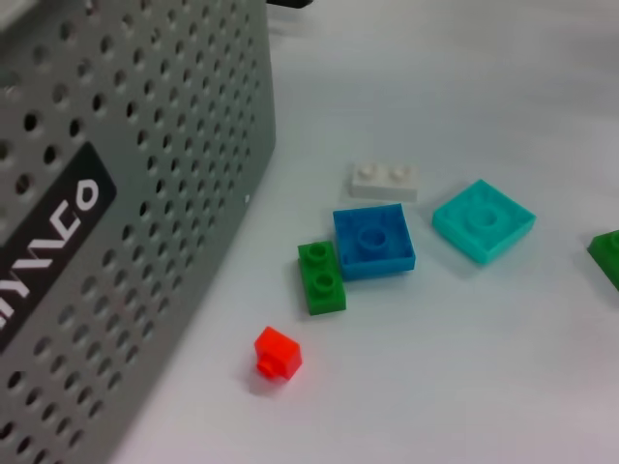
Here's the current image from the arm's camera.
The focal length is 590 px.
Q1. Please identify which of the surface at x=361, y=321 and the surface at x=38, y=405 is nearest the camera.
A1. The surface at x=38, y=405.

Q2. Find the distance between the surface at x=452, y=191 and the camera. I need it in centimeters.
A2. Close to 28.6 centimetres.

Q3. Please give distance of the surface at x=361, y=321 from the surface at x=461, y=349. I need it in centimeters.
A3. I'd say 4.1 centimetres.

Q4. Pick the nearer of the surface at x=150, y=146 and the surface at x=334, y=64.
A4. That would be the surface at x=150, y=146.

Q5. Give the 3D distance separating the surface at x=452, y=191 and the surface at x=469, y=139. I need it in centimeters.
A5. Approximately 3.9 centimetres.

Q6. Compare the depth of the surface at x=469, y=139 and the surface at x=461, y=349. Which is farther?
A6. The surface at x=469, y=139 sits farther back.

